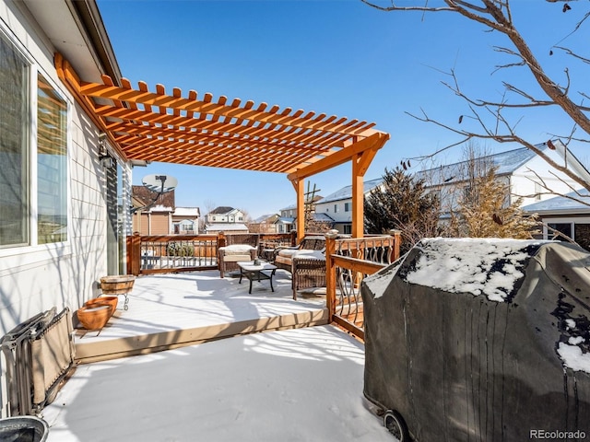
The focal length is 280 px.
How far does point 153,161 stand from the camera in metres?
7.45

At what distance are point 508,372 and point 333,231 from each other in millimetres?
3241

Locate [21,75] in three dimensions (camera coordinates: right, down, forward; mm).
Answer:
(-2169, -1152, 2207)

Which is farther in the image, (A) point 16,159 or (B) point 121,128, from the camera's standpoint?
(B) point 121,128

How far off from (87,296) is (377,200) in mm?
12352

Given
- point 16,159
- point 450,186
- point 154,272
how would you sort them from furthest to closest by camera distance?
point 450,186, point 154,272, point 16,159

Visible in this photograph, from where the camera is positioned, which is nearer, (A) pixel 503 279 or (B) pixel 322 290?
(A) pixel 503 279

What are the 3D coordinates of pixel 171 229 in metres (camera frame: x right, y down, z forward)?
(-10.30, 0.73, 23.28)

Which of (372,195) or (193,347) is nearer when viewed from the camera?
(193,347)

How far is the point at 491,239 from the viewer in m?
1.55

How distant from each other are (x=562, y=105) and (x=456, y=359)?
1.31 meters

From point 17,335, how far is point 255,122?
405 cm

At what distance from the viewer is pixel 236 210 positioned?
170ft

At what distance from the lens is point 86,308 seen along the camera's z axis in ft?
10.7

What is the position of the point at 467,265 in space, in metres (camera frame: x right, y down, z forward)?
(0.93, 0.24, 1.50)

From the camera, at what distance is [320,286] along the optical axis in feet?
15.8

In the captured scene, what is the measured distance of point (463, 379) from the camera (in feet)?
4.42

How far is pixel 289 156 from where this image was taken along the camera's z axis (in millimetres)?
6664

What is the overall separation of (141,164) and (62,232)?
563 cm

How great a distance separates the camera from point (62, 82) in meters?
3.01

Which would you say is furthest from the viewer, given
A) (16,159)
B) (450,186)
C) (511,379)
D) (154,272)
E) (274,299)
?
(450,186)

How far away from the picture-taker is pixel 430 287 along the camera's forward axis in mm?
1535

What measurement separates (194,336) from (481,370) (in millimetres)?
2942
